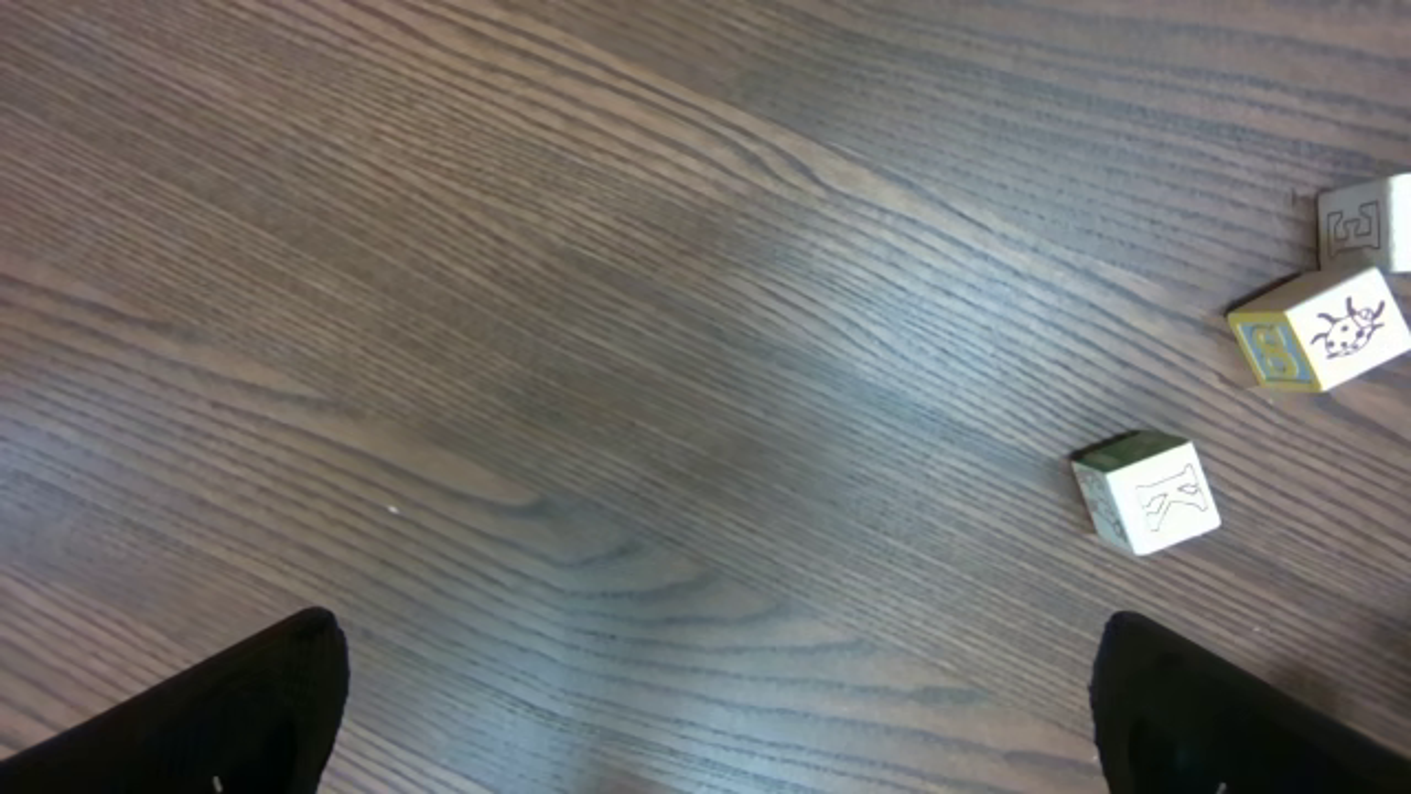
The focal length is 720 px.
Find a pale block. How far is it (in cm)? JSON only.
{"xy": [1363, 210], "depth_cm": 23.1}
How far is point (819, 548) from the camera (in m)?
0.271
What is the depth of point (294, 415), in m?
0.280
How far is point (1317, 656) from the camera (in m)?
0.264
